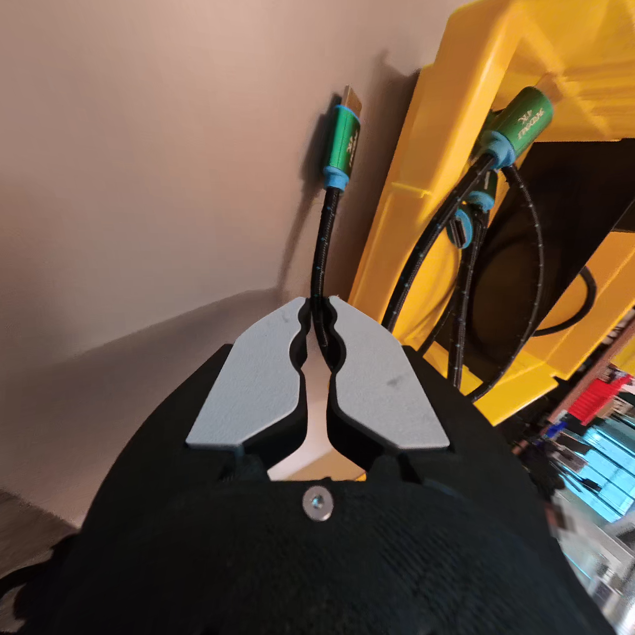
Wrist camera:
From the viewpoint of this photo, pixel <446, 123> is 10.9 cm away.
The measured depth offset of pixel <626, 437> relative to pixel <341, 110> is 471.9 cm.
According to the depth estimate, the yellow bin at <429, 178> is 11.6 cm from the camera.
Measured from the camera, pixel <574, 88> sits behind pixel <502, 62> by 2.6 cm.
